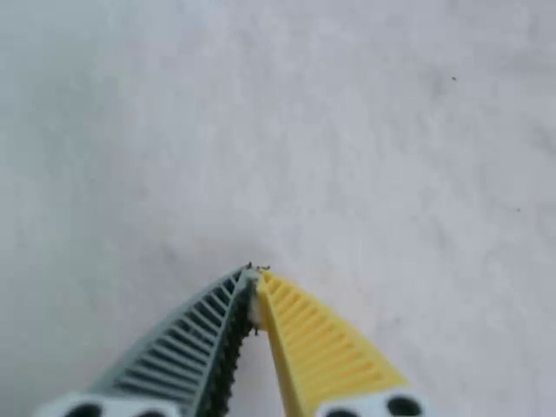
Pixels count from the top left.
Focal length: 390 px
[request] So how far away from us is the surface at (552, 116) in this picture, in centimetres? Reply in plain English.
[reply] Roughly 14.8 centimeters from the viewpoint.
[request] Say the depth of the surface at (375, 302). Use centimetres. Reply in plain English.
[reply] The camera is 14.5 centimeters from the surface at (375, 302).
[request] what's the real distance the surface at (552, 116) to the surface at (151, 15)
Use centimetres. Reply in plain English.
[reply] Just about 16.8 centimeters.
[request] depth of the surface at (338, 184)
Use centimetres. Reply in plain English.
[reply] I'd estimate 15.3 centimeters.
